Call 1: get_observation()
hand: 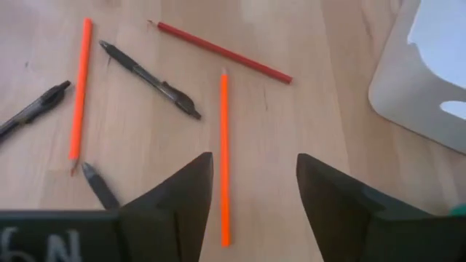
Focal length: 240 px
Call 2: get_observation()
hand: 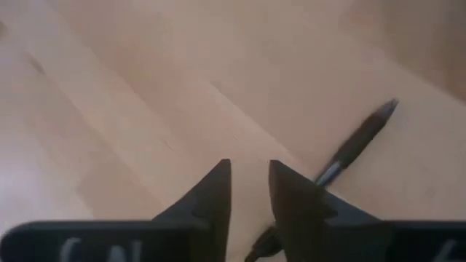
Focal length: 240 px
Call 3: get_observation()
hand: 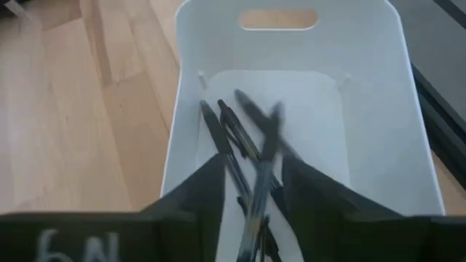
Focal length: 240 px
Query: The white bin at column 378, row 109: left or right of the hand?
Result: right
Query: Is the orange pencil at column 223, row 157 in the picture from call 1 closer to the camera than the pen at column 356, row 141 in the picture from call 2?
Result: nope
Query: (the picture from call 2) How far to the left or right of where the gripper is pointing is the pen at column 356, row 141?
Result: 7.2 cm to the right
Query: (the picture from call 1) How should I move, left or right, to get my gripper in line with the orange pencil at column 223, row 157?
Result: left
